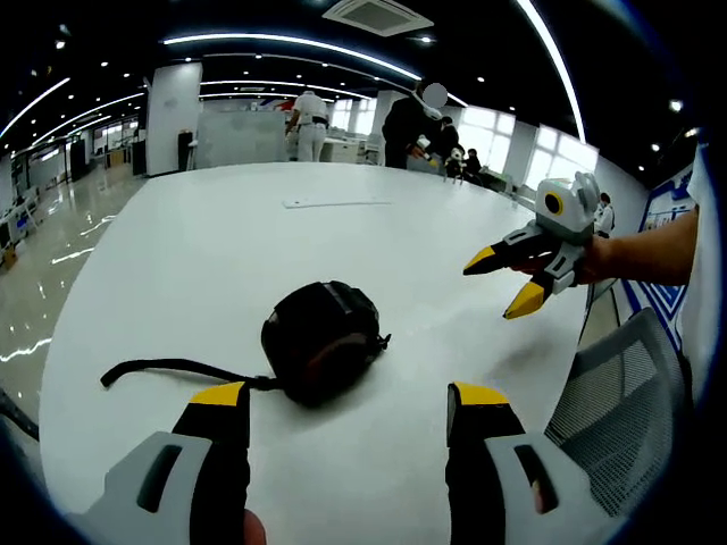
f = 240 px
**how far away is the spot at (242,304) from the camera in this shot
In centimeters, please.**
I'd say 24.4 centimeters.

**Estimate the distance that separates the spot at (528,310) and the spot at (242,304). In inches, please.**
11.7 inches or so.

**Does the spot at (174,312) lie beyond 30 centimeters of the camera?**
No

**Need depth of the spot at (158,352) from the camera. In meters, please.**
I'd estimate 0.163 meters.

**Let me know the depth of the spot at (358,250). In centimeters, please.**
Roughly 39.0 centimeters.

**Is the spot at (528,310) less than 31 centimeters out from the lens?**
Yes

